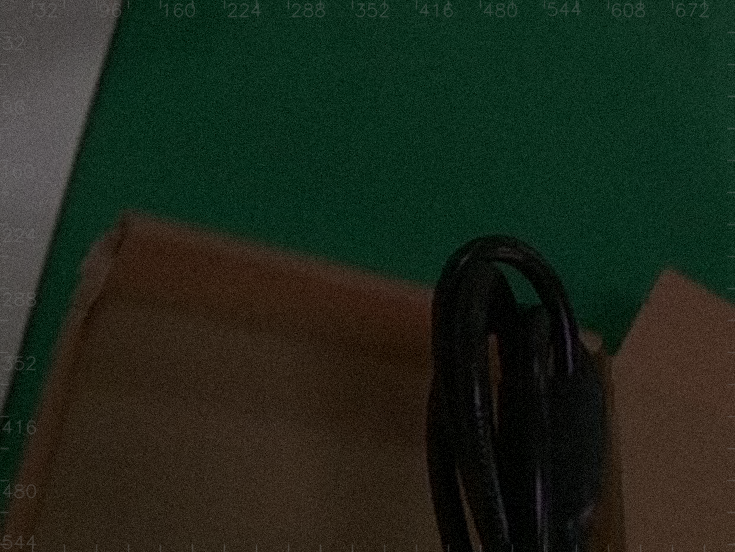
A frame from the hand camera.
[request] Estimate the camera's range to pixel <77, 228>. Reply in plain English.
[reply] It's roughly 0.331 m from the lens.
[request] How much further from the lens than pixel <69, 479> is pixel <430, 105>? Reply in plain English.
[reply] I'd say 0.119 m.
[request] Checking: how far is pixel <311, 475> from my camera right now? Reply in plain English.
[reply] 0.331 m from the camera.
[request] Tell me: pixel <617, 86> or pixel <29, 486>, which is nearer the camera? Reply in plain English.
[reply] Pixel <29, 486> is in front.
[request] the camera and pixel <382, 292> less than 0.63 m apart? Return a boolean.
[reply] True
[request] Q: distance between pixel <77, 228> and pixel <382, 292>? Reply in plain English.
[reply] Roughly 0.107 m in a straight line.
